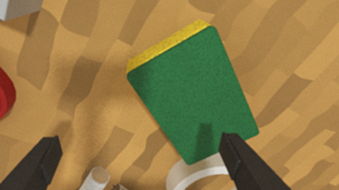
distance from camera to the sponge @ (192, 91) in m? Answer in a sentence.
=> In this image, the depth of the sponge @ (192, 91) is roughly 0.155 m.
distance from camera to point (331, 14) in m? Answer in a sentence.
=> In this image, the depth of point (331, 14) is roughly 0.179 m.
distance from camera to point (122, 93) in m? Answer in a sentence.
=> In this image, the depth of point (122, 93) is roughly 0.182 m.
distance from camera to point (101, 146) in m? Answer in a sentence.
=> In this image, the depth of point (101, 146) is roughly 0.207 m.
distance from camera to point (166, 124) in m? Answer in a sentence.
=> In this image, the depth of point (166, 124) is roughly 0.166 m.
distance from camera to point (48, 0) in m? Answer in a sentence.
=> In this image, the depth of point (48, 0) is roughly 0.137 m.
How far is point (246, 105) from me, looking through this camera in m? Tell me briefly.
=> The camera's distance to point (246, 105) comes out to 0.169 m.
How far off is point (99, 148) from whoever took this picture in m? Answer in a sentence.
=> As far as I can tell, point (99, 148) is 0.208 m from the camera.
